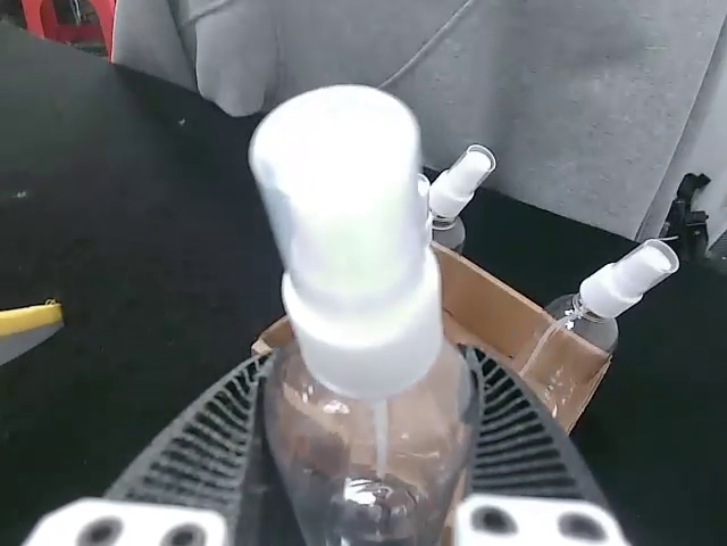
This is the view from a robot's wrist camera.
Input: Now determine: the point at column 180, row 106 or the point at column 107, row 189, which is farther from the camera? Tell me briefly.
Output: The farther one is the point at column 180, row 106.
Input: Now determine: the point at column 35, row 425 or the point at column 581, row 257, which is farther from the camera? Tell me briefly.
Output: The farther one is the point at column 581, row 257.
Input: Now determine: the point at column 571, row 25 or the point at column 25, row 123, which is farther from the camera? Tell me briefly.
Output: The farther one is the point at column 25, row 123.
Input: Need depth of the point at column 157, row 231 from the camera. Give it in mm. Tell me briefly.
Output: About 403 mm from the camera.
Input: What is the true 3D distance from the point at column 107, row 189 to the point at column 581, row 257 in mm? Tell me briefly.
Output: About 392 mm apart.
